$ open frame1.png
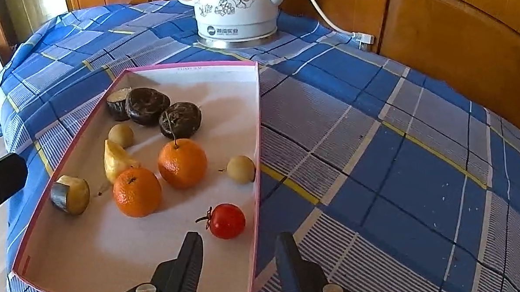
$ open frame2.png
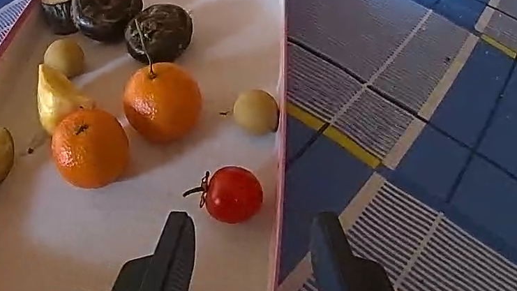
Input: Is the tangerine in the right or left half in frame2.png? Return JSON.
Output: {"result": "left"}
